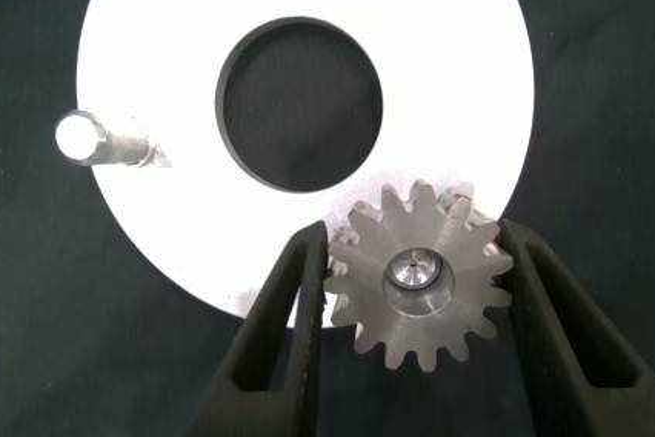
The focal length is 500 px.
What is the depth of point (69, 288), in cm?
17.8
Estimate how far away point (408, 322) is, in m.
0.109
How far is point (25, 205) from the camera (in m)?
0.173
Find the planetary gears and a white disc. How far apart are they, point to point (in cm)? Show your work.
Planetary gears: at (417, 279), depth ≈ 11.4 cm
White disc: at (176, 199), depth ≈ 15.9 cm
Gap in the image plane ≈ 7.6 cm
Depth gap = 15.9 - 11.4 = 4.5 cm
Total distance = sqrt(gap in the image plane^2 + depth gap^2) = sqrt(7.6^2 + 4.5^2) = 8.8 cm
